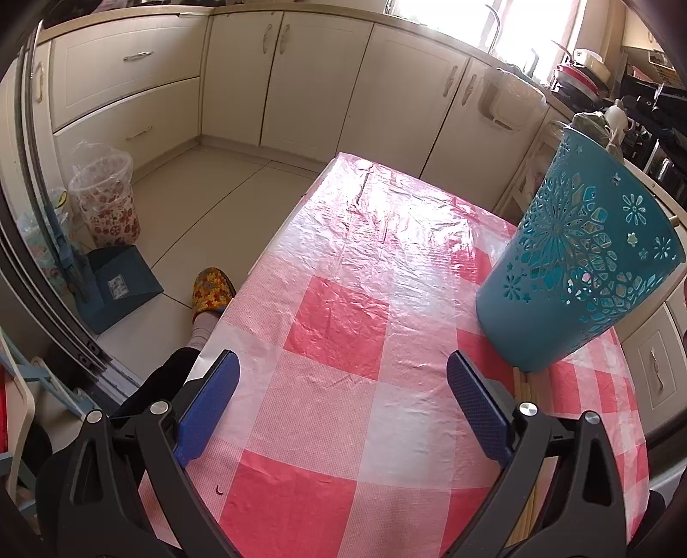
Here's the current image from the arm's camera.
depth from camera for the point at (390, 277)
(Unit: cm)
Answer:
about 19.0 cm
If I'm looking through this camera, how far away is the point at (447, 426)? (Unit: cm)
Answer:
about 12.4 cm
What's the distance from my viewpoint to the point at (164, 195)? (Unit: cm)
Answer:
about 83.3 cm
Give the 3D distance separating the point at (199, 440) and the point at (209, 149). (Unit: cm)
Answer:
about 142.7 cm
depth of the point at (199, 440)
(Unit: cm)
Answer:
about 6.6 cm
closest to cam between the point at (147, 169) and the point at (209, 149)?
Answer:
the point at (147, 169)
